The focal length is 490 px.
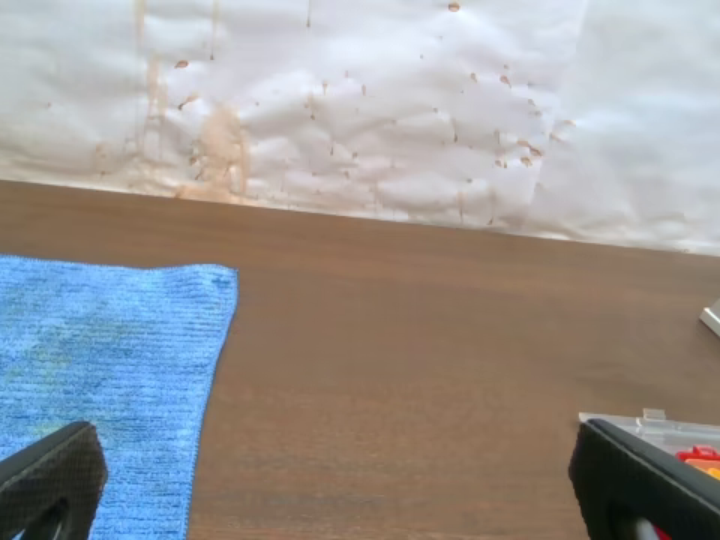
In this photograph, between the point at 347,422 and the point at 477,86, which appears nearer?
the point at 347,422

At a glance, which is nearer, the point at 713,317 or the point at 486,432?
the point at 486,432

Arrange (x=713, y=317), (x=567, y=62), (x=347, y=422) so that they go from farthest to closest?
(x=567, y=62)
(x=713, y=317)
(x=347, y=422)

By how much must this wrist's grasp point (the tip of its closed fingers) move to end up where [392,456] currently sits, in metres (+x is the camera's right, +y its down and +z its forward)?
(0.026, 0.082, 0.212)

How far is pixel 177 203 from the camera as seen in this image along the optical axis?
588 mm

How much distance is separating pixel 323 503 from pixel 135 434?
4.76 inches

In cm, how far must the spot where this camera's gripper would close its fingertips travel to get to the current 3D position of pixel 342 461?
21.9

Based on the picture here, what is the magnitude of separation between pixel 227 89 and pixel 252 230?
0.167 meters

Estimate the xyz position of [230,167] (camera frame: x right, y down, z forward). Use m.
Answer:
(-0.162, -0.128, 0.596)

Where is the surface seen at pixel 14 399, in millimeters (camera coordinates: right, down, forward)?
(-220, 83, 292)

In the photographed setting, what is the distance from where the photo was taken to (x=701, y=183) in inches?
25.32

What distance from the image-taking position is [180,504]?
254 millimetres

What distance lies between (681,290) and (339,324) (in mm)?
414

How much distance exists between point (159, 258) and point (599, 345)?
1.385 ft

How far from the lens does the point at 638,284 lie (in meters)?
0.574

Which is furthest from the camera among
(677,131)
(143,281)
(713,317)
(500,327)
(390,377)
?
(677,131)

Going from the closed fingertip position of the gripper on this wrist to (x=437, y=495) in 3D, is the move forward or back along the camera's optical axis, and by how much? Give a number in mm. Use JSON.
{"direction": "forward", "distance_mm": 193}

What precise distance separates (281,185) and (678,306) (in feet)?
1.536

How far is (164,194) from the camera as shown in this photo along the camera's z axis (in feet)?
1.992

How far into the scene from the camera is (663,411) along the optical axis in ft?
1.268

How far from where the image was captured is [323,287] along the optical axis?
0.471 metres

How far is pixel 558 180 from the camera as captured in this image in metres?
0.627

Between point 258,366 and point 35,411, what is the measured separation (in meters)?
0.147

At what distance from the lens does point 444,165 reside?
1.996ft

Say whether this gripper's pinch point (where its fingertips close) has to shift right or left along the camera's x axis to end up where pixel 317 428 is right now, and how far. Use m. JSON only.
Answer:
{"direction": "left", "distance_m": 0.022}

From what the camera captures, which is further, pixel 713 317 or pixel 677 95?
pixel 677 95

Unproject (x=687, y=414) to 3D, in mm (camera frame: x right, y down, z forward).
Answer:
(251, 111, 390)
